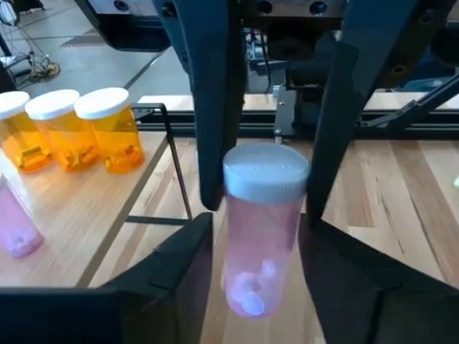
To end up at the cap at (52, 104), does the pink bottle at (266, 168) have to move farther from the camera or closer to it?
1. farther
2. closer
1
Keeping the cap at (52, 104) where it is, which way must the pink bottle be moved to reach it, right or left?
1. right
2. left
2
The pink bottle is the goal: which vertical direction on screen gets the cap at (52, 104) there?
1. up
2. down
2
